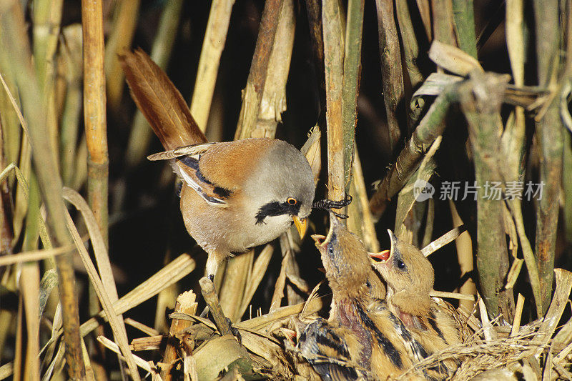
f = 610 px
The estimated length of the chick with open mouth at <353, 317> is 4 in.
